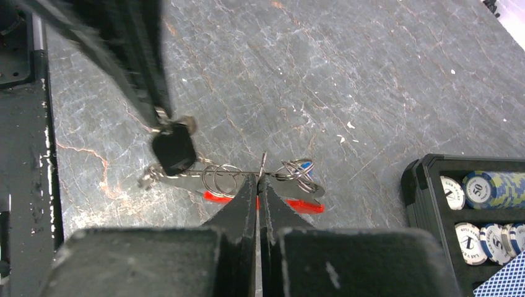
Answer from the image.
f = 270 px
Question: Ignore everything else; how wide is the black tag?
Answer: 1.9 cm

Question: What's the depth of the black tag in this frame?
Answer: 13.6 cm

